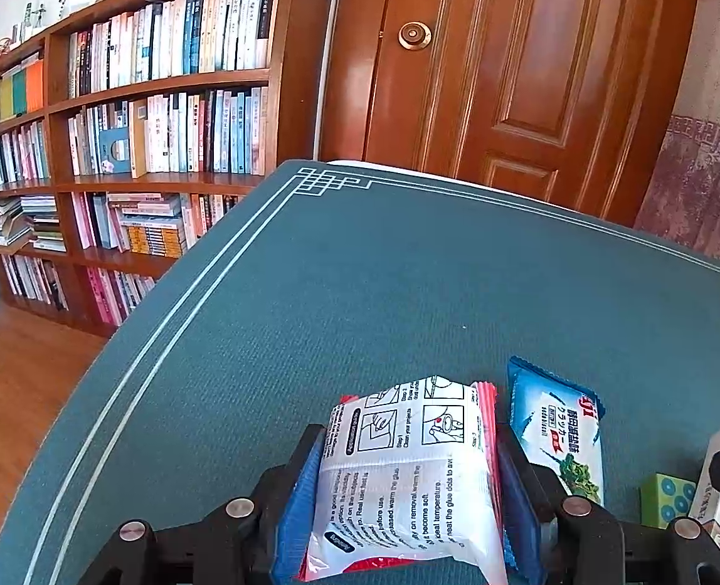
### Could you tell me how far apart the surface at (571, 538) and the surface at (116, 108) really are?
~1.159 m

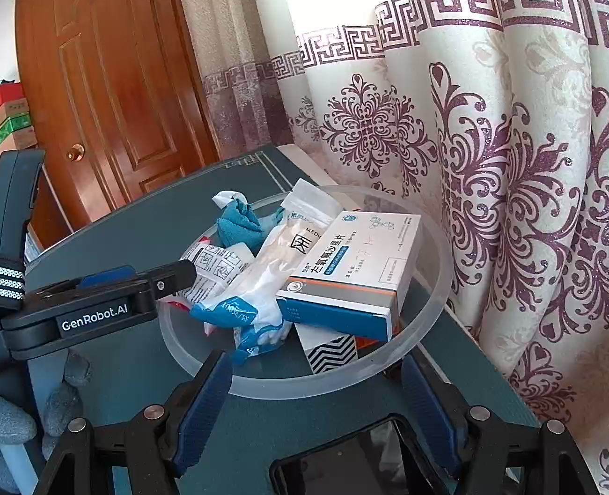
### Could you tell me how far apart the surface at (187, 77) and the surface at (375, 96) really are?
~0.876 m

